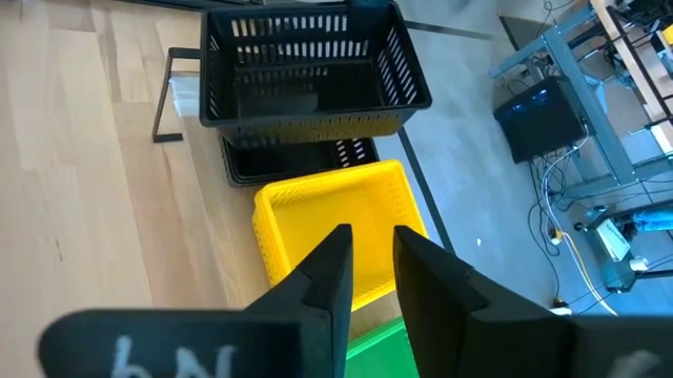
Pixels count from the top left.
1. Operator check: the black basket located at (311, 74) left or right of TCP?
Left
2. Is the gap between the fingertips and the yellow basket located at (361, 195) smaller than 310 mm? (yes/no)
Yes
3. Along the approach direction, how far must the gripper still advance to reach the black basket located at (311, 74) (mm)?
285 mm
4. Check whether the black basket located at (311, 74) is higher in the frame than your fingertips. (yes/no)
Yes
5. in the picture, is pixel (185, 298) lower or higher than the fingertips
Lower
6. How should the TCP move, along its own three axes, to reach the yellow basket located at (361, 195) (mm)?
Right: 13 mm / down: 77 mm / forward: 231 mm
